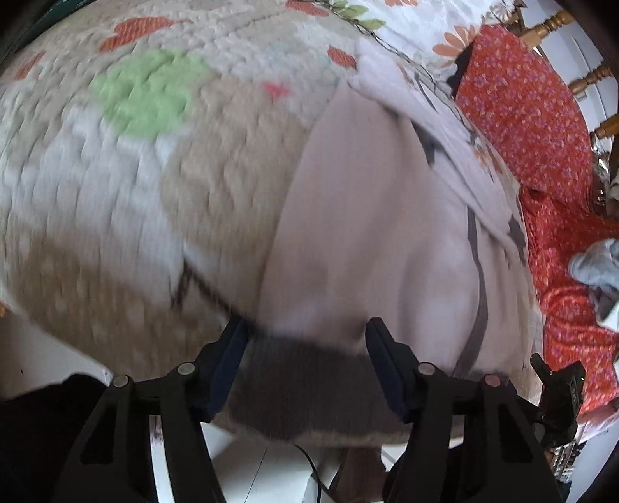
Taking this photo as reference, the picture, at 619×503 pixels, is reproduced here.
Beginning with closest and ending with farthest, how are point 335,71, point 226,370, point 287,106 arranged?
1. point 226,370
2. point 287,106
3. point 335,71

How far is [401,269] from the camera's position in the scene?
149mm

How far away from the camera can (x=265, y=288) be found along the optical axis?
11.1cm

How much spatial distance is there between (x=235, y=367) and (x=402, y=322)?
0.346 ft

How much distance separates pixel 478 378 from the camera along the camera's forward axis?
0.574 feet

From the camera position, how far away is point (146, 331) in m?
0.091

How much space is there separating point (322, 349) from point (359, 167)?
122 mm

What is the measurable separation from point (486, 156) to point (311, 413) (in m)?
0.552

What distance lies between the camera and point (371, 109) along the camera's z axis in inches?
8.02

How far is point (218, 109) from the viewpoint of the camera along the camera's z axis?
12.0 centimetres

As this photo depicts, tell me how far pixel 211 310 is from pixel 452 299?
18.1 centimetres

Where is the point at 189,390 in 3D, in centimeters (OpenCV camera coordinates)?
(-3.9, 4.5, 6.1)

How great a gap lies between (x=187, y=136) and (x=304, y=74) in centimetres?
14.4

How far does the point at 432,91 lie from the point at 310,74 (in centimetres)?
32.4

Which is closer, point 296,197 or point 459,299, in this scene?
point 296,197

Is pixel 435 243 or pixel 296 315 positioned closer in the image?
pixel 296 315

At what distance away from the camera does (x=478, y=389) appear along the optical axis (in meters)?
0.054

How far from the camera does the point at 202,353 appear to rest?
78 mm

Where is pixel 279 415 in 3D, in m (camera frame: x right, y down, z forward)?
(-0.016, 0.087, 0.105)

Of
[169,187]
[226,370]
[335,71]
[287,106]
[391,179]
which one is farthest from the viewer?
[335,71]

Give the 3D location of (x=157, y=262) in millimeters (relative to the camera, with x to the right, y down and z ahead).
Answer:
(-71, 5, 95)

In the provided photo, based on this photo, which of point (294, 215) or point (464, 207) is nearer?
point (294, 215)

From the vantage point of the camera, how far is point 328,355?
0.118 metres
